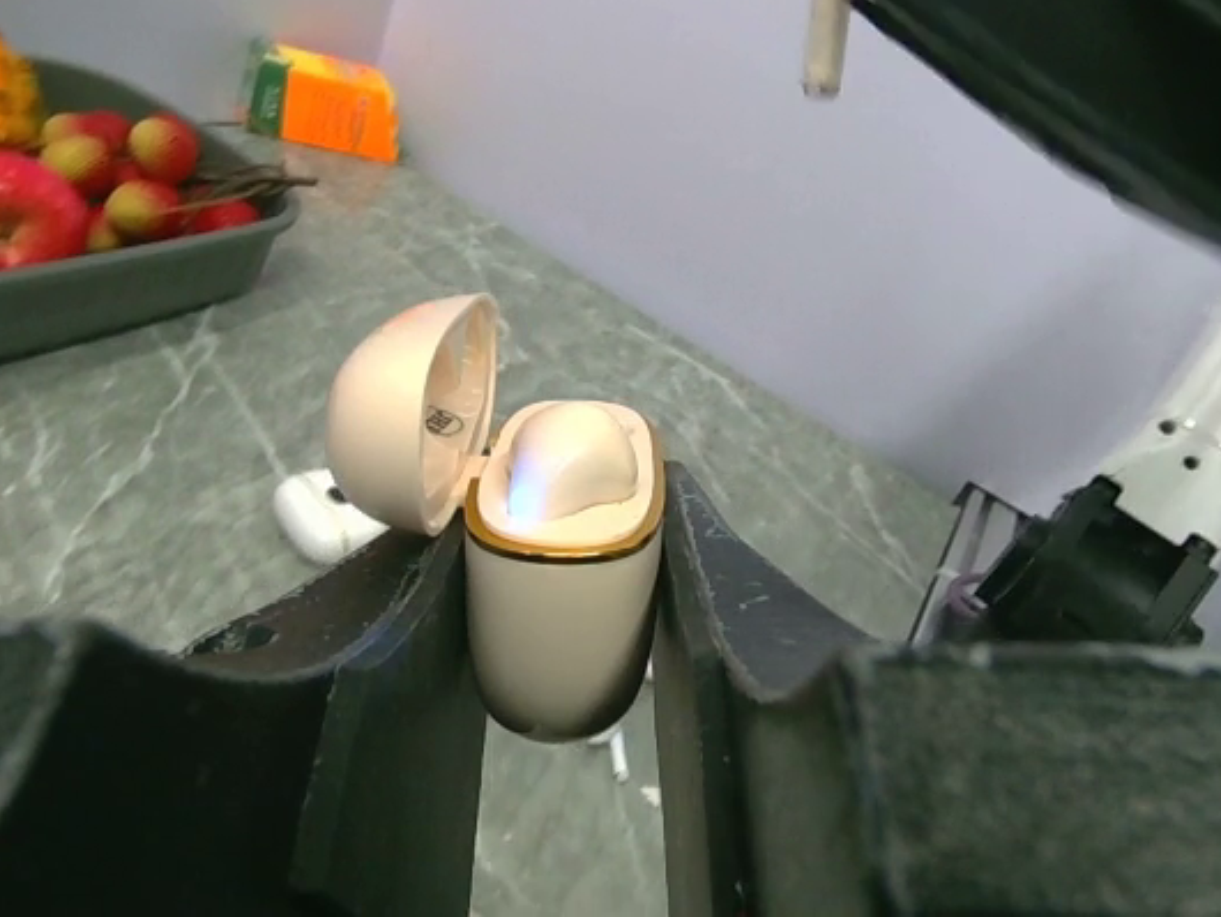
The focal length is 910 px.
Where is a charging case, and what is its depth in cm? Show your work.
Pixel: (560, 501)
Endpoints: (399, 314), (642, 675)
Apparent span = √((642 - 399)² + (675 - 314)²) = 435 px
Real span ≈ 5.2 cm
Depth = focal length × real span / apparent span = 910 × 5.2 / 435 = 10.9 cm
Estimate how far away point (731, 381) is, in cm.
75.7
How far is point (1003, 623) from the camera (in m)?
0.46
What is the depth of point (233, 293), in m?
0.57
